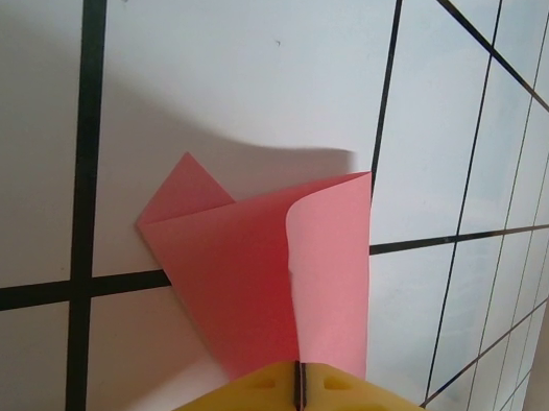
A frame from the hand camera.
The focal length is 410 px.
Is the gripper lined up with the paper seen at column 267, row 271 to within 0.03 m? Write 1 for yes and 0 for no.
1
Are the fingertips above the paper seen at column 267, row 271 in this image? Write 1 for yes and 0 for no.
0
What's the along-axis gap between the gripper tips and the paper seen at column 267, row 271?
2.6 cm
